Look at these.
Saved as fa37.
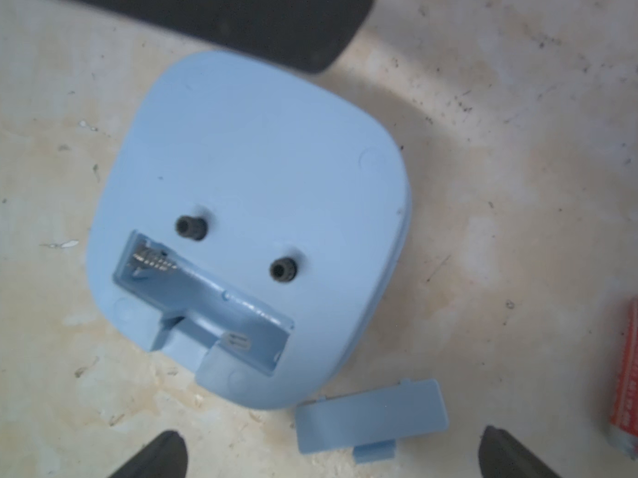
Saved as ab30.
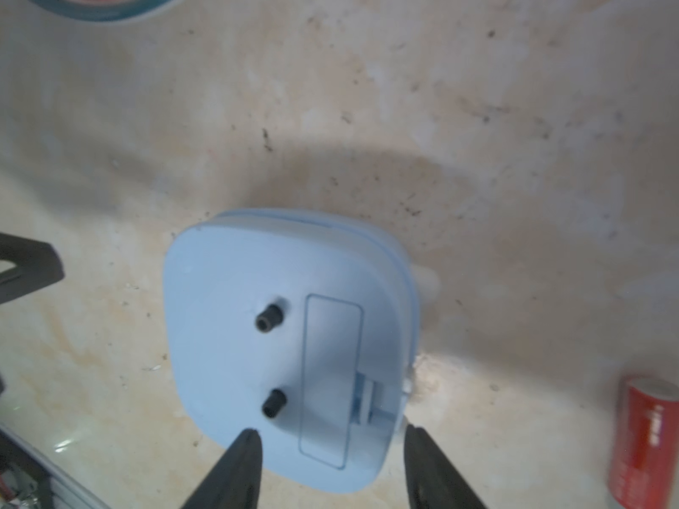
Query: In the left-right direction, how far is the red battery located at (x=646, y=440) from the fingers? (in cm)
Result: right by 9.7
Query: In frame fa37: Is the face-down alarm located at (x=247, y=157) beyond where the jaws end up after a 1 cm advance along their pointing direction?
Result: Yes
